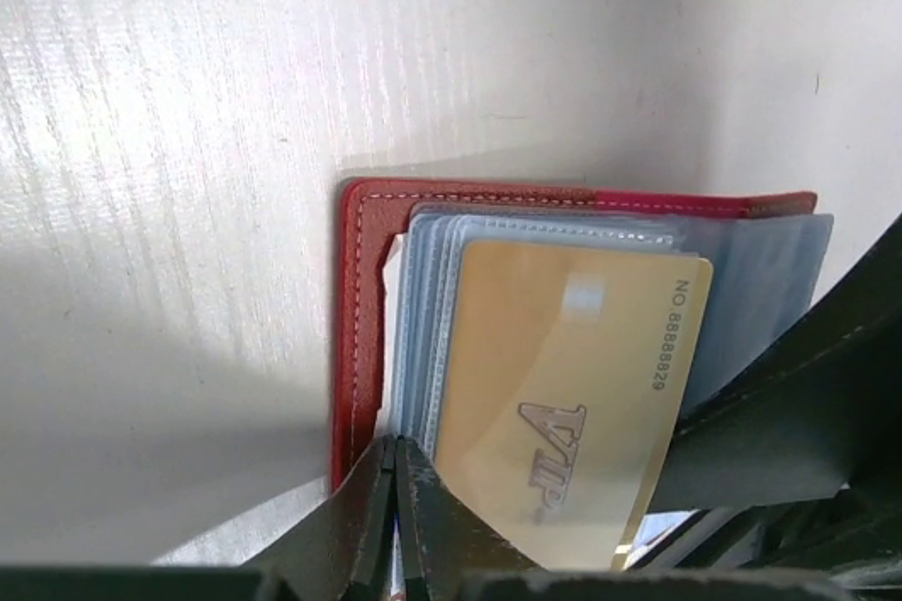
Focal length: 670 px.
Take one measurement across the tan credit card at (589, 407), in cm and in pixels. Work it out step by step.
Real size ~ 5.2 cm
Endpoints: (446, 387), (674, 419)
Size in pixels = sqrt((674 - 446)**2 + (419 - 387)**2) = 230 px
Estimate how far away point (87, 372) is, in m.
0.105
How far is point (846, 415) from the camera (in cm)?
15.2
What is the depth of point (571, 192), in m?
0.150
